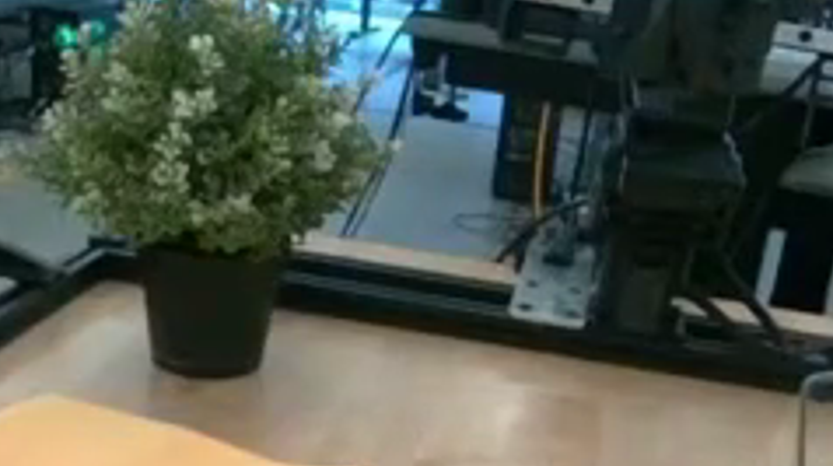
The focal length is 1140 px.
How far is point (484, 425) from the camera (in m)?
0.62
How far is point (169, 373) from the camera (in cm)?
64.1
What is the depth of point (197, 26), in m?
0.55
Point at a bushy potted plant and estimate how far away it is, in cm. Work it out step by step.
Position in the image: (208, 152)
Endpoints: (63, 82), (311, 228)
Size in the image = √((311 − 63)² + (228 − 82)²) = 288 px
True size ≈ 14.4 cm
Depth = focal length × true size ÷ size in the image = 1140 × 14.4 ÷ 288 = 57.0 cm
